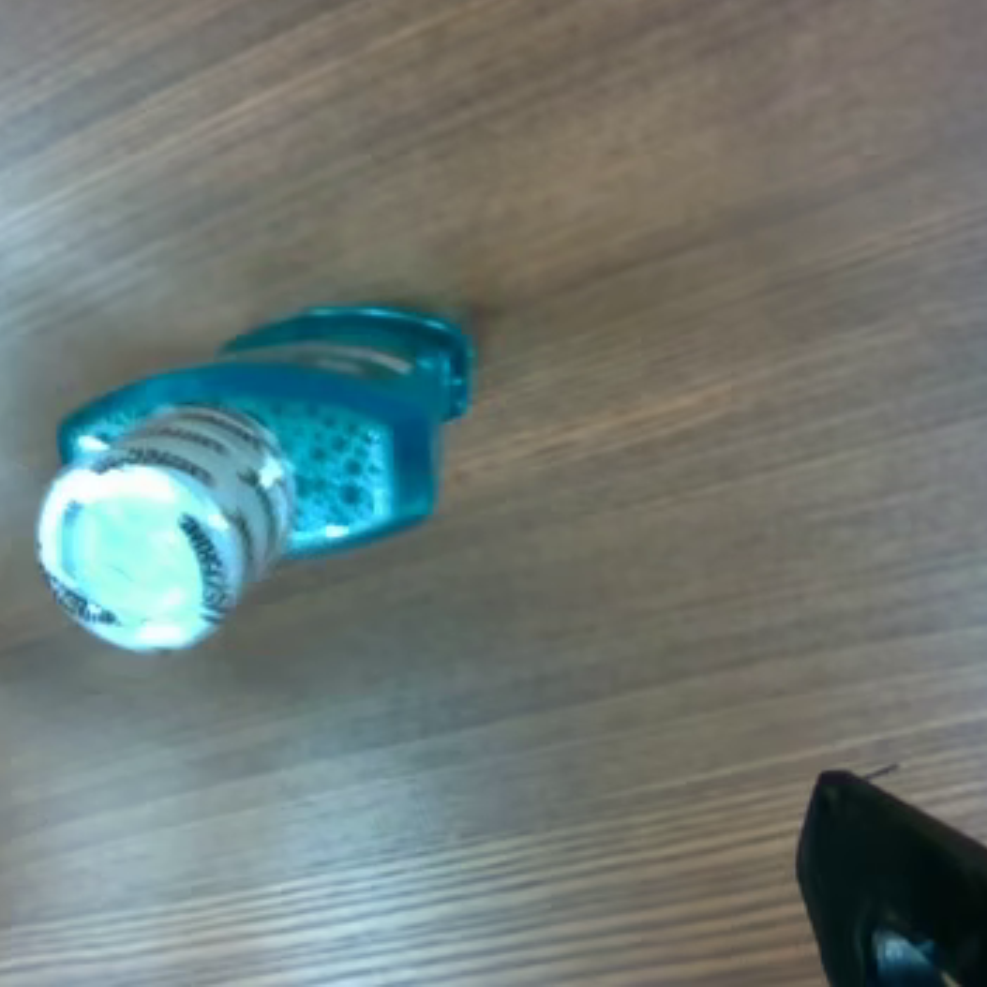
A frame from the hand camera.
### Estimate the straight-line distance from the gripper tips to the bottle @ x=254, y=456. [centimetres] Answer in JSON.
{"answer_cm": 8.3}

